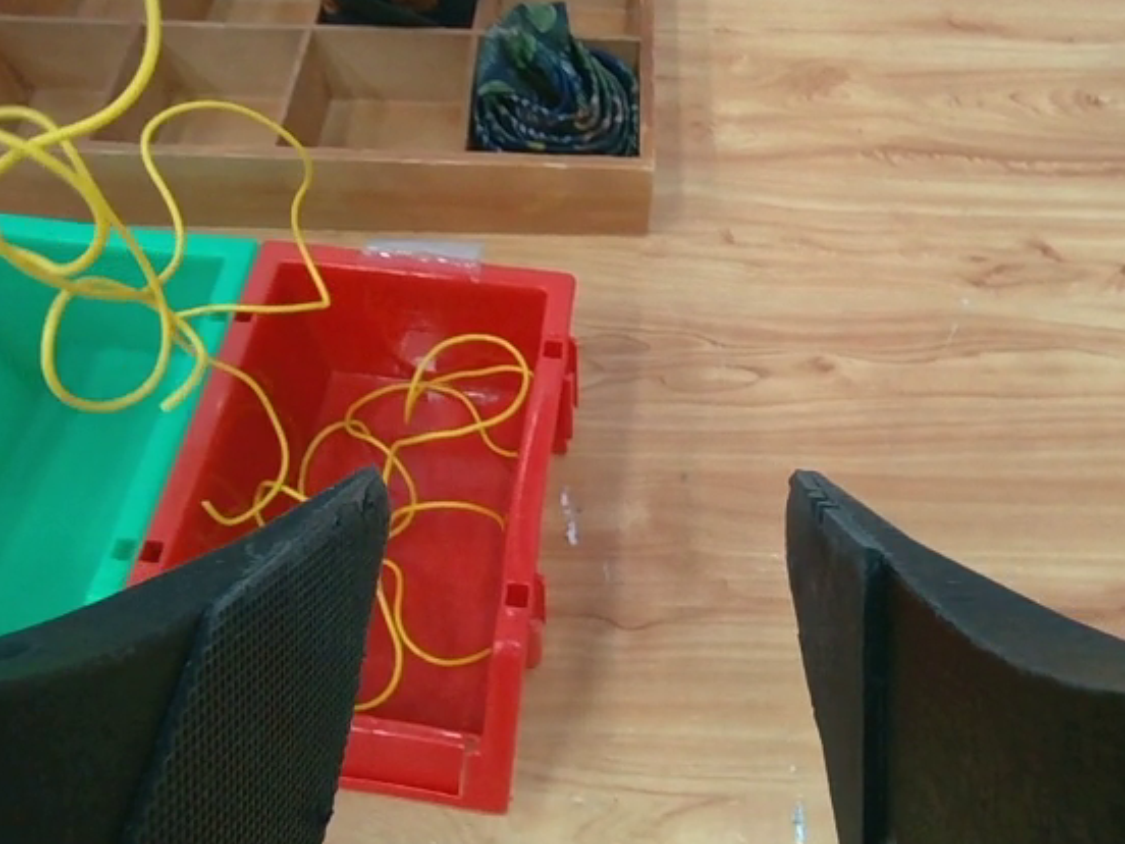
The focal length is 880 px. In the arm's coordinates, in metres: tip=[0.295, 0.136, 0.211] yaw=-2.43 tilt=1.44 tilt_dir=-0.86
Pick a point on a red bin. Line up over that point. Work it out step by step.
Red bin: at (469, 755)
Spot straight below the gripper: (598, 732)
Gap right in the image ≈ -0.040 m
Gap up in the image ≈ -0.016 m
Image right, in the arm's axes = (cos(yaw), sin(yaw)) = (cos(-2.43), sin(-2.43)) = (-0.757, -0.653)
Image up, in the arm's axes = (-sin(yaw), cos(yaw)) = (0.653, -0.757)
Move = gap right × image right + gap up × image up = -0.040 × (-0.757, -0.653) + (-0.016) × (0.653, -0.757) = (0.020, 0.038) m
Goal = tip + move = (0.295, 0.136) + (0.020, 0.038) = (0.315, 0.174) m
Distance to move = √(0.020² + 0.038²) = 0.043 m
Lined up already (within 0.02 m)? 0.043 ≥ 0.02, so no
